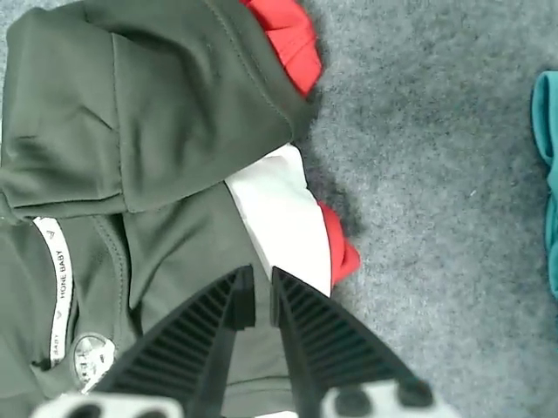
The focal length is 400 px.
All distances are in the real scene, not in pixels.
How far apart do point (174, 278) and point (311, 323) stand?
0.271 ft

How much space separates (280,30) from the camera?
174mm

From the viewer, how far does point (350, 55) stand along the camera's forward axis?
17.8 cm

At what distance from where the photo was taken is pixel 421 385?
79 mm

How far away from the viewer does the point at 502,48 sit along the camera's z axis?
0.18 metres

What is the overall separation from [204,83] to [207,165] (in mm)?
35

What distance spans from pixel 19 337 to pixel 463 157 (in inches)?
9.27

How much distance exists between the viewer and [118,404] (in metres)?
0.07

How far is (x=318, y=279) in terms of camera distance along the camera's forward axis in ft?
0.55

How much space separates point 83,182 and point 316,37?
0.12m

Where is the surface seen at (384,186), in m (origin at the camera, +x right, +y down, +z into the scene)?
(0.053, -0.009, 0.186)

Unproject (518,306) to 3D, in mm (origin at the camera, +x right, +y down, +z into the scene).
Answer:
(121, 49, 195)

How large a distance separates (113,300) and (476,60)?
0.19 m

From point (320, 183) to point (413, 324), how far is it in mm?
85

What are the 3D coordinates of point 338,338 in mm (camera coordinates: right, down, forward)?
(16, 31, 94)

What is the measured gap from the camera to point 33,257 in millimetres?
189

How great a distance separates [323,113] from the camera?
0.18m

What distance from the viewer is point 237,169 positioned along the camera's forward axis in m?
0.17
